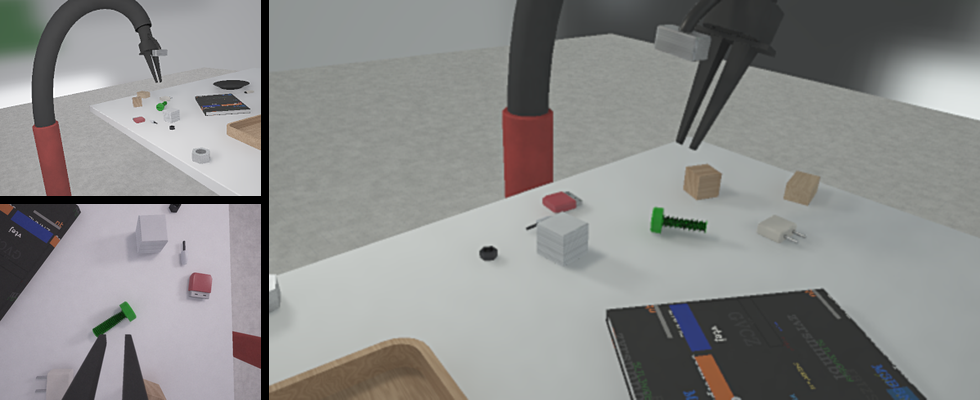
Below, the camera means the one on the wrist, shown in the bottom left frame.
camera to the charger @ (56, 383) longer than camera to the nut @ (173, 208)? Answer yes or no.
No
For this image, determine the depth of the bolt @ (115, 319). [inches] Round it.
7
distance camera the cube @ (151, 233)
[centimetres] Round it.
17
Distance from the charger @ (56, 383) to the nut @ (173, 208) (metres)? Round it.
0.32
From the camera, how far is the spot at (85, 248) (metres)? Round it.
0.21
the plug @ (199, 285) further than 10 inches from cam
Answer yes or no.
No
